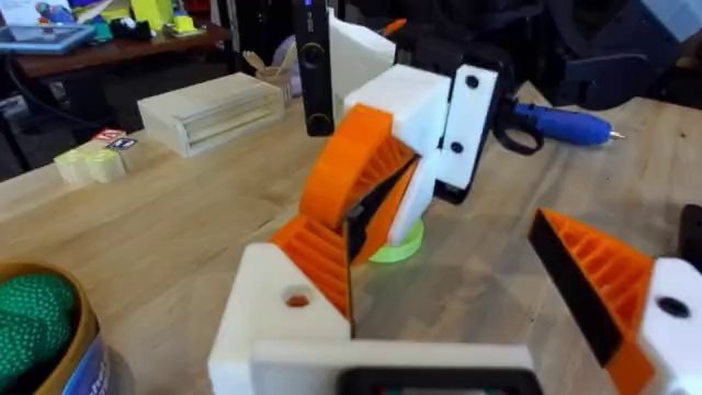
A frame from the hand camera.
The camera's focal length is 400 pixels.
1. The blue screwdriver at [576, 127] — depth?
~61.7 centimetres
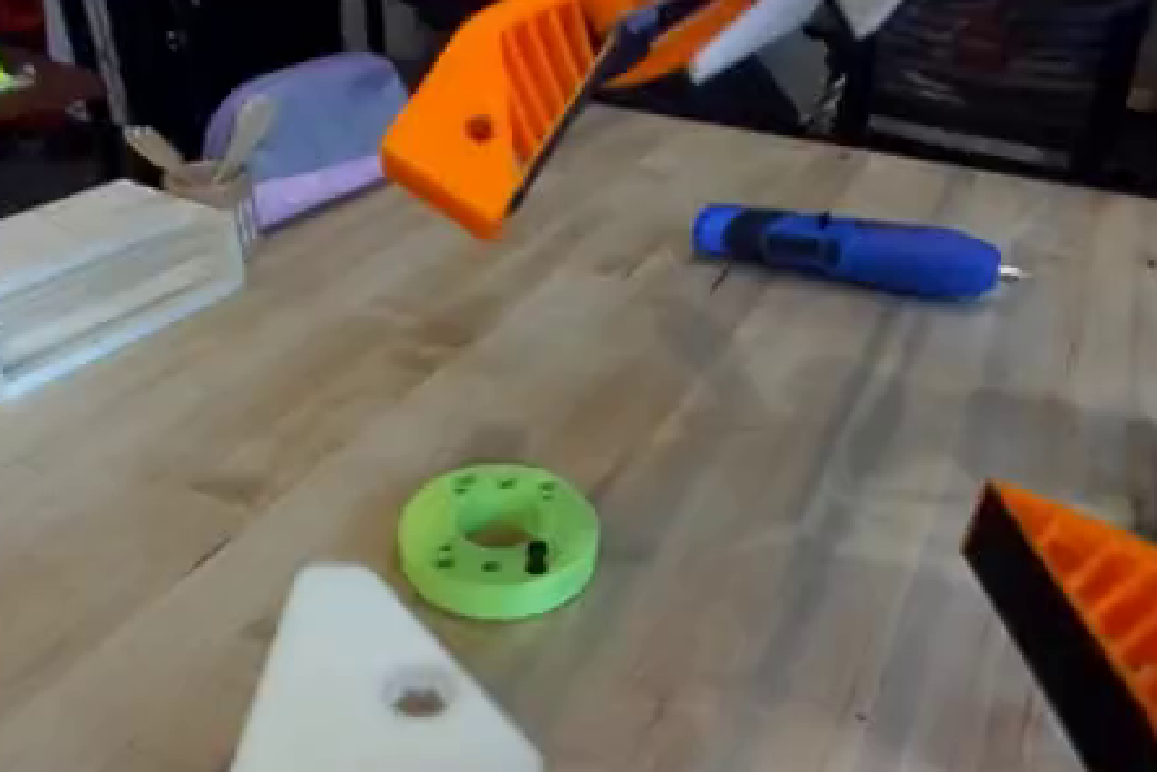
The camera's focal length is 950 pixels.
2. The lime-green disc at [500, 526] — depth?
~44.3 centimetres
